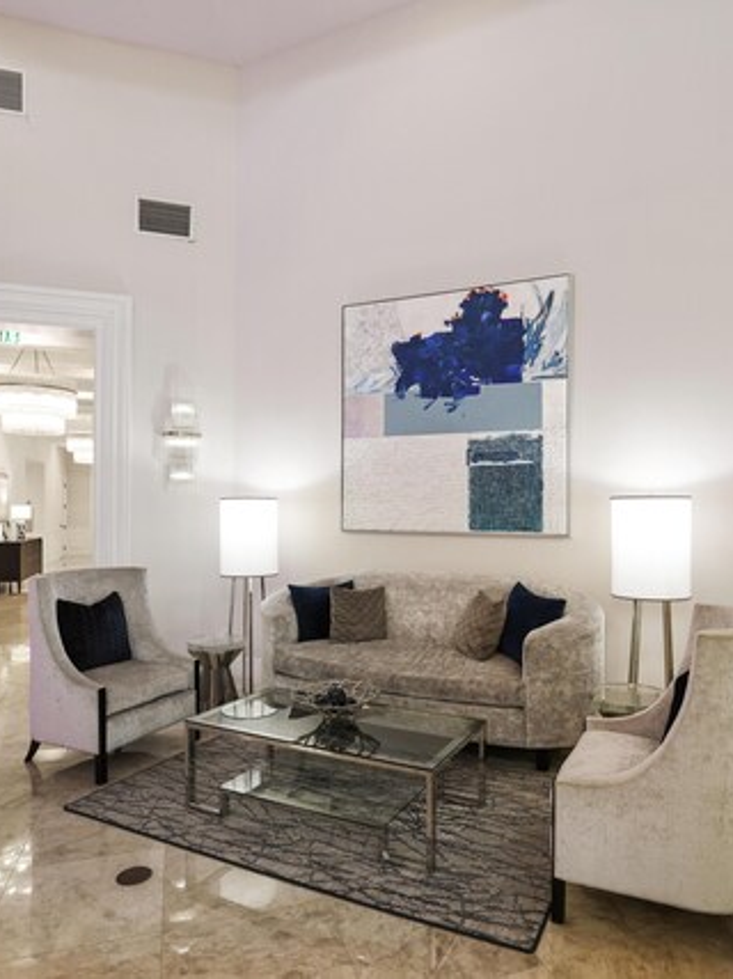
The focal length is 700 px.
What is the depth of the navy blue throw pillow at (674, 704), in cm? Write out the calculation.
Endpoints: (682, 671), (668, 734)
Physical size ≈ 22.4 cm
Apparent size = sqrt((682 - 668)^2 + (734 - 671)^2) = 65 px
Distance = focal length * physical size / apparent size = 700 * 22.4 / 65 = 241.2 cm
